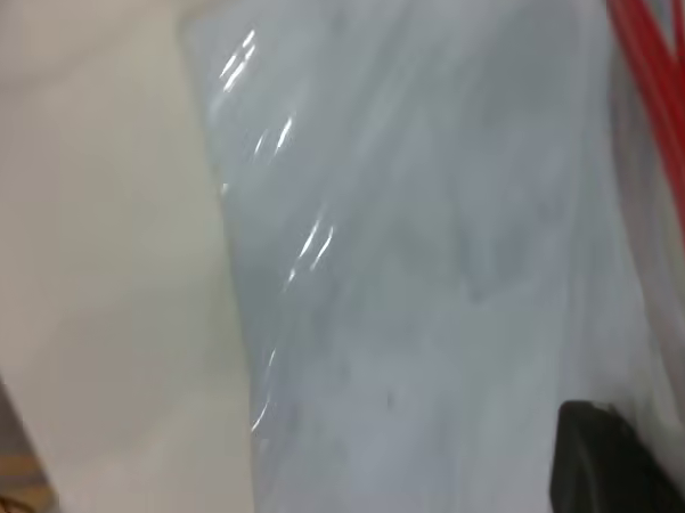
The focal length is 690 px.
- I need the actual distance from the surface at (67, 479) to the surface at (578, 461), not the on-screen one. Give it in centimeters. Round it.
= 30
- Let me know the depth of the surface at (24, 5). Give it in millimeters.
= 413
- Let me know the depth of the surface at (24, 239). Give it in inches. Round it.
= 15
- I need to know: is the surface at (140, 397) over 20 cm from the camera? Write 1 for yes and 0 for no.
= 1
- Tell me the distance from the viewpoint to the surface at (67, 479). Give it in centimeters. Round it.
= 34
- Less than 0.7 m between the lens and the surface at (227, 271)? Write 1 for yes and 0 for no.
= 1
